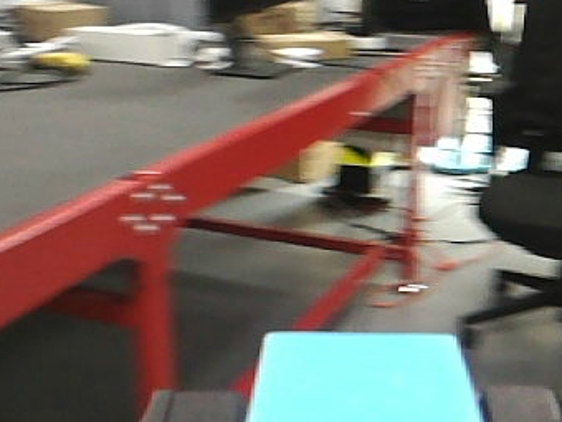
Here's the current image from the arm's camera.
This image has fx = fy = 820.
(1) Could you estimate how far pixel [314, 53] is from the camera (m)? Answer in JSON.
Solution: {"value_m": 2.16}
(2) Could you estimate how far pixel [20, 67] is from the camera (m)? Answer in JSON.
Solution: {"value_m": 2.09}
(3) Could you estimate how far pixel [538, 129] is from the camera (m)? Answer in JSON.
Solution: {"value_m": 2.23}
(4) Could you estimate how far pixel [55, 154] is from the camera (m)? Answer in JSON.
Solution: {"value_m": 1.37}
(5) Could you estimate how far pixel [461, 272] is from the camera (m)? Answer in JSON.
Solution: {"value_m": 2.63}
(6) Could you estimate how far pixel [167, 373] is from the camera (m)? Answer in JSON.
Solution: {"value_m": 1.38}
